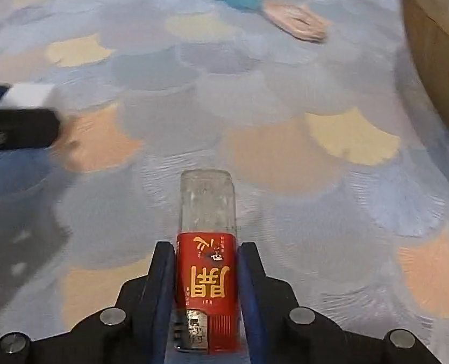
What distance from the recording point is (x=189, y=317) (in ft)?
0.347

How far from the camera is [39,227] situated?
0.129 metres

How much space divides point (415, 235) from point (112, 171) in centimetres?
14.8

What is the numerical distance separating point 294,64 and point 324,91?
0.031 metres

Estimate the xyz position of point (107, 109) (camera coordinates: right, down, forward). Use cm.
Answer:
(-6.5, -4.0, 17.3)

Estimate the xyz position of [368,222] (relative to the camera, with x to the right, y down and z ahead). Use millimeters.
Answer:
(67, 19, 144)

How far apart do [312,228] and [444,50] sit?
0.106 m

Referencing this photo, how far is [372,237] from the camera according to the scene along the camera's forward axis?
0.457 ft

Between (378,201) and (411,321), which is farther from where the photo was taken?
(378,201)

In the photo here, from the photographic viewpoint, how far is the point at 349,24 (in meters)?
0.258

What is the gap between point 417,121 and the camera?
0.188m

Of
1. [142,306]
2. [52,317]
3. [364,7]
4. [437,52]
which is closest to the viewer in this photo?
[142,306]

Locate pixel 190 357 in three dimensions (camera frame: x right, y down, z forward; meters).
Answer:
(-0.011, 0.062, 0.105)

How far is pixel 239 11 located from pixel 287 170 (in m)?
0.164

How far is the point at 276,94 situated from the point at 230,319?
13.3 centimetres

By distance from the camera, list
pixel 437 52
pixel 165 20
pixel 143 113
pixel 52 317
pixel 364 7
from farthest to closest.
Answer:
pixel 364 7, pixel 165 20, pixel 143 113, pixel 437 52, pixel 52 317

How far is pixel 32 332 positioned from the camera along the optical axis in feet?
0.336

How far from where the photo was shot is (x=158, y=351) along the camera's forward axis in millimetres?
75

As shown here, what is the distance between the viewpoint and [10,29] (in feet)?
0.741

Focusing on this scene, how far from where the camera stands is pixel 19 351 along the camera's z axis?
59 mm

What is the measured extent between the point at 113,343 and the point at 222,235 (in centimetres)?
6.2

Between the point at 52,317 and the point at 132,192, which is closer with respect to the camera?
the point at 52,317
